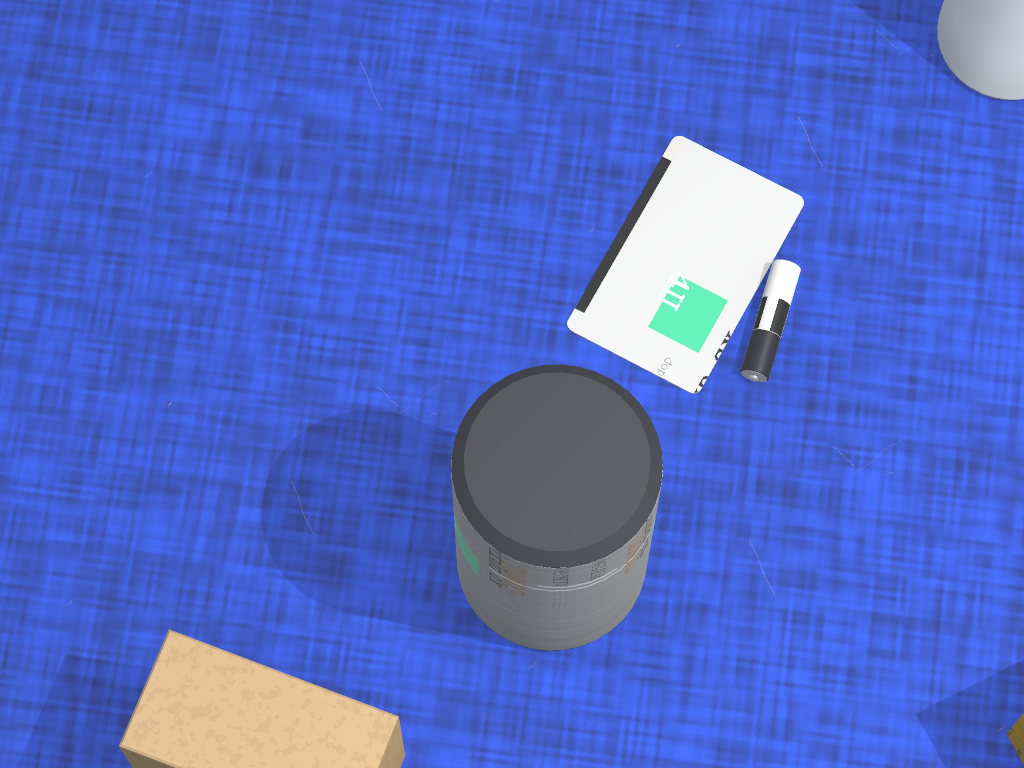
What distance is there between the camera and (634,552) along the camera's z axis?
93.4 cm

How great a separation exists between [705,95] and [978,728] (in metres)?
0.25

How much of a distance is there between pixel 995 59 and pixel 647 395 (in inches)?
6.81

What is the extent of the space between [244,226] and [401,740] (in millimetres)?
206

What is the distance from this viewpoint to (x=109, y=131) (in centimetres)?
108.0

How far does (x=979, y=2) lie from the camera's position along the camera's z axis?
1025 millimetres

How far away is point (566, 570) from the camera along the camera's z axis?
911 mm

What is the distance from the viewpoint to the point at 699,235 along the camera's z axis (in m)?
1.07

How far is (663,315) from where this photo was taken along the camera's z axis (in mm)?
1057

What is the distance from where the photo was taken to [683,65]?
42.85 inches

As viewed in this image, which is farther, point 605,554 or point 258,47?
point 258,47

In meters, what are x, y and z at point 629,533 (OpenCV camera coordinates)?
(0.036, 0.046, 0.909)

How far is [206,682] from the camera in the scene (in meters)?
0.95

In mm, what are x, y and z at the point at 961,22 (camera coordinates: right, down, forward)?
(160, -129, 1050)

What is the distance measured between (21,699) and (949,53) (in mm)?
406

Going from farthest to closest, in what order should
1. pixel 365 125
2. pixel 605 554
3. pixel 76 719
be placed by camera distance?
pixel 365 125, pixel 76 719, pixel 605 554

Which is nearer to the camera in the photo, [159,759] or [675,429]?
[159,759]
